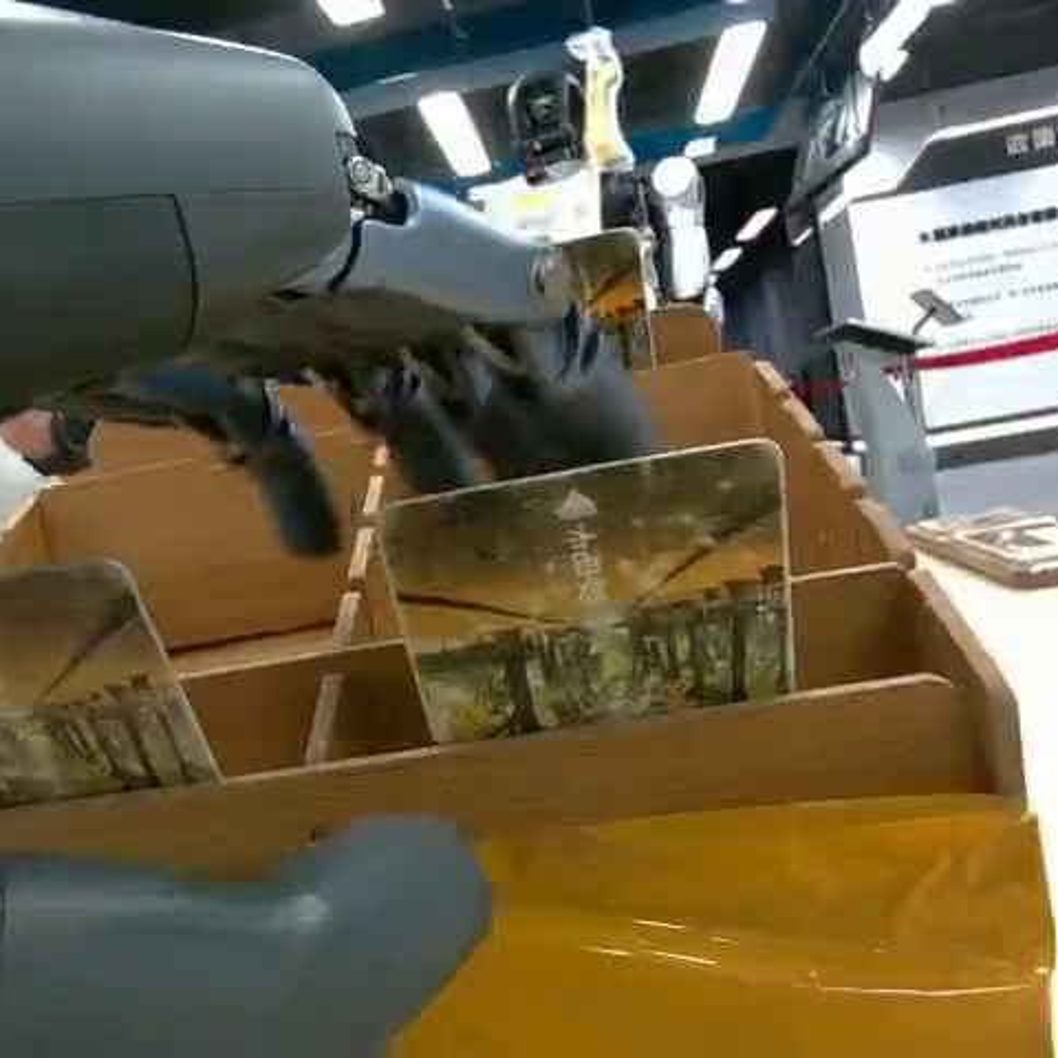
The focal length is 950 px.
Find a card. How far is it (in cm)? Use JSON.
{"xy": [587, 583], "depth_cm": 13.2}
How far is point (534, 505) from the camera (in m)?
0.128
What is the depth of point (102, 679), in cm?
13.8
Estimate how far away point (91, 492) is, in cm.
25.2
